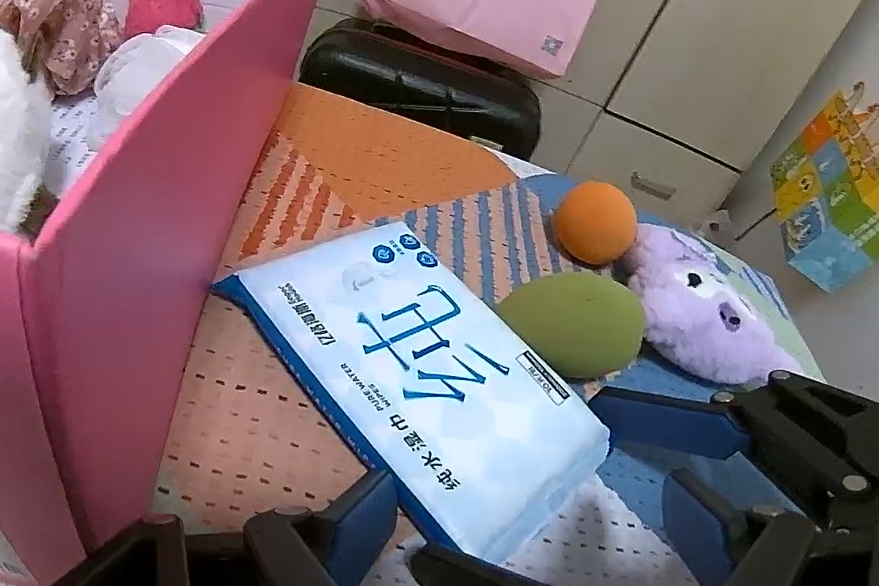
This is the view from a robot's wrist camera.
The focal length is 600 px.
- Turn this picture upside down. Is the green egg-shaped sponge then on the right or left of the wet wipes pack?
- Left.
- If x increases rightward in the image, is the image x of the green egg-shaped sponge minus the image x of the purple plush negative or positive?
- Negative.
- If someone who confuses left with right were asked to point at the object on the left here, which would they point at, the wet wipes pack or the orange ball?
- The orange ball.
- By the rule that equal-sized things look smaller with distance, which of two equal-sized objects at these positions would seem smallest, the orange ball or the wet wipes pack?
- The orange ball.
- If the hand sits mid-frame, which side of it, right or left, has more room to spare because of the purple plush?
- Left.
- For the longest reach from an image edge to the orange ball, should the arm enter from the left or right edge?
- Left.
